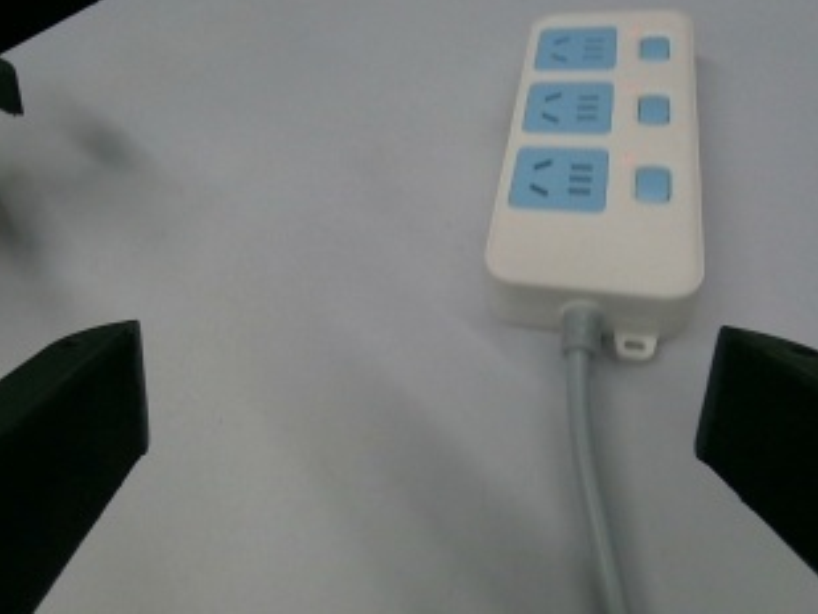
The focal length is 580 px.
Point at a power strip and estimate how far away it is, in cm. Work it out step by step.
Location: (594, 239)
Edge pixels: (499, 185), (700, 185)
Apparent size = 700 − 499 = 201 px
Actual size ≈ 6.8 cm
Distance from the camera = focal length × actual size ÷ apparent size = 580 × 6.8 ÷ 201 = 19.6 cm
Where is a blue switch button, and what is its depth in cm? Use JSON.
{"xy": [652, 175], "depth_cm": 20.1}
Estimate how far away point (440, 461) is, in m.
0.192
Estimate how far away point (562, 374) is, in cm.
19.9
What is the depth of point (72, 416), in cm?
7.3
